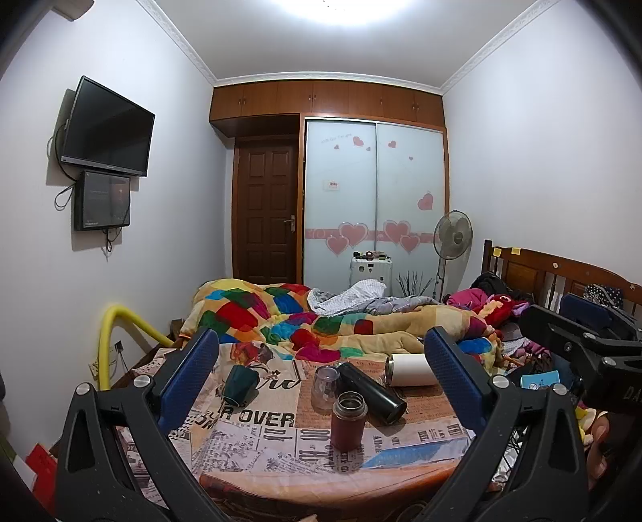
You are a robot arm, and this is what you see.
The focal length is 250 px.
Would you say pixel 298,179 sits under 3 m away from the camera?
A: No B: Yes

B: Yes

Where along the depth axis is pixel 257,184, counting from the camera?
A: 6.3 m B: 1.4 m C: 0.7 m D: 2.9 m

D: 2.9 m

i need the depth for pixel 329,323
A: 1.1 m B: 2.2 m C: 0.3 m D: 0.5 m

A: 1.1 m

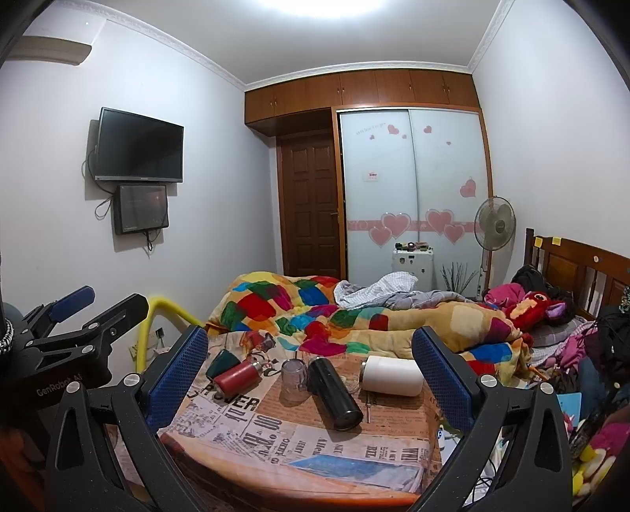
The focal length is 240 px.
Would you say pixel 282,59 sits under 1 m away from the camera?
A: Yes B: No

B: No

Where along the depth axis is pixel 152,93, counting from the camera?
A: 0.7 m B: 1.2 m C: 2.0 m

B: 1.2 m

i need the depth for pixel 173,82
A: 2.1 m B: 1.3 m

B: 1.3 m

